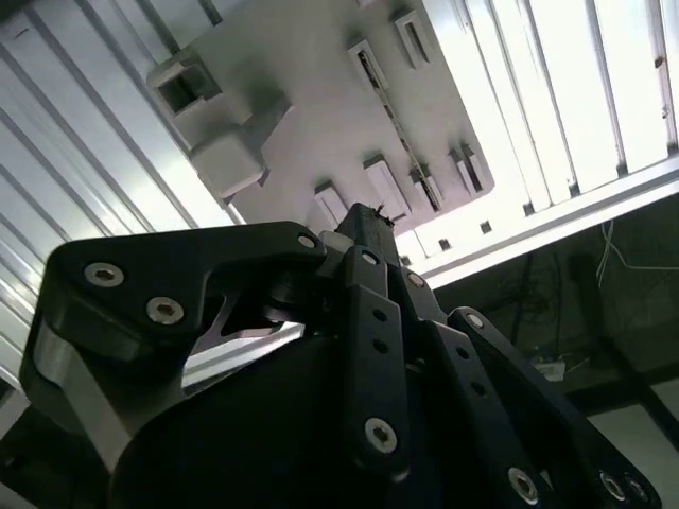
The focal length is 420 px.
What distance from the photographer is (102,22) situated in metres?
0.306

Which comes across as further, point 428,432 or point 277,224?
point 277,224

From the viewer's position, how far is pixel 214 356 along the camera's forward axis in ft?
1.555

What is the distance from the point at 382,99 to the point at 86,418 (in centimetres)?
30.1

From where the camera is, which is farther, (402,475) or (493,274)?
(493,274)

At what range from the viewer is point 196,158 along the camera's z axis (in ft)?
0.678

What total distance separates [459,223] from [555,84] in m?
0.133

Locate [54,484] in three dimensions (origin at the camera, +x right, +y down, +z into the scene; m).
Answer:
(-1.202, 0.985, 1.763)

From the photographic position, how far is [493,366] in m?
0.106

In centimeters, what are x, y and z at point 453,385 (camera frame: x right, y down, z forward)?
(2.3, 2.6, 8.2)

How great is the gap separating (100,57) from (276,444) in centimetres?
35.6

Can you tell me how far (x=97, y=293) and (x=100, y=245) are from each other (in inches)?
0.51

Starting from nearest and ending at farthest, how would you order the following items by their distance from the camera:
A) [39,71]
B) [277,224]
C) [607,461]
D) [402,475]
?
[402,475], [607,461], [277,224], [39,71]

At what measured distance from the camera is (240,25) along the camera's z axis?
300mm

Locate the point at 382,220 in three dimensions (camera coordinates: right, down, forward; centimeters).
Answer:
(1.7, -1.3, 16.4)

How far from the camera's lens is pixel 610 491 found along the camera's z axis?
77mm

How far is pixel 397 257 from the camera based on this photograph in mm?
142

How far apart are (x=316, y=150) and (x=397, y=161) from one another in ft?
0.219

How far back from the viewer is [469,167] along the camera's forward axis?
1.109 ft

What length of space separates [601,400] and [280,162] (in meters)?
1.721

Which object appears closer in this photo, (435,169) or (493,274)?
(435,169)

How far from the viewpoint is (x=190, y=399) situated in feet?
0.212

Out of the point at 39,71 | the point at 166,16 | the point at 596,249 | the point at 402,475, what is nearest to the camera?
the point at 402,475
